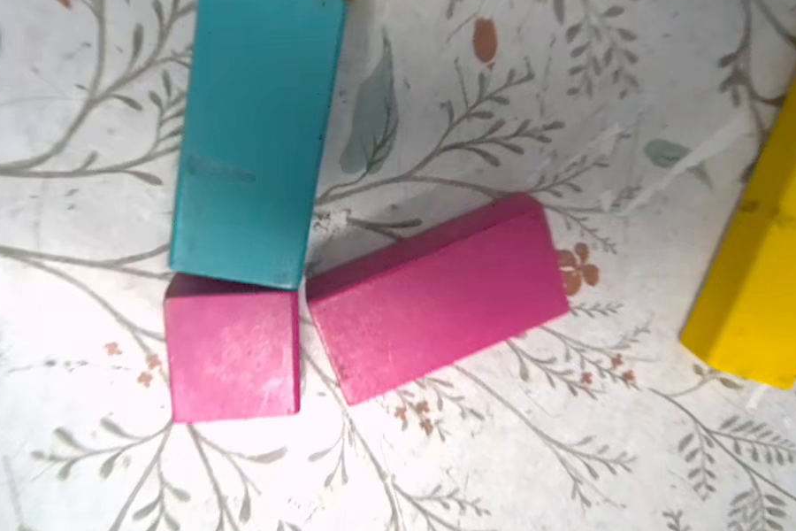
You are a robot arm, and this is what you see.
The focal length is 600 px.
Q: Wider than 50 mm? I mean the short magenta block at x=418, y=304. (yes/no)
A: No
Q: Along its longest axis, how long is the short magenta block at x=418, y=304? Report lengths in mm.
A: Around 58 mm
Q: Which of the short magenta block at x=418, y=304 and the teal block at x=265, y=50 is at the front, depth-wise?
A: The teal block
